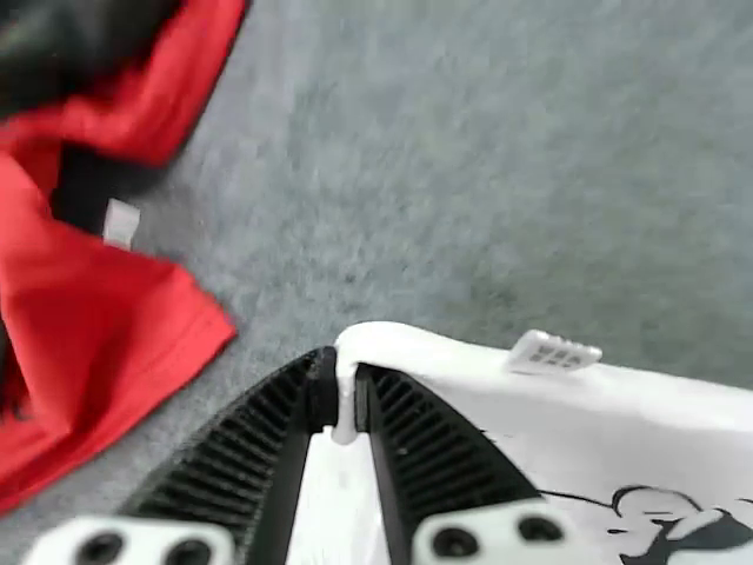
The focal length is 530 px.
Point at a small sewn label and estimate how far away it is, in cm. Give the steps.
Position in the image: (121, 218)
Endpoints: (104, 219), (136, 228)
Apparent size = √((136 - 104)² + (228 - 219)²) = 33 px
Physical size ≈ 1.6 cm
Depth = focal length · physical size / apparent size = 530 · 1.6 / 33 = 25.7 cm
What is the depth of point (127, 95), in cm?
25.8
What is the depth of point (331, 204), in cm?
25.9
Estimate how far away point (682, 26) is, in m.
0.267
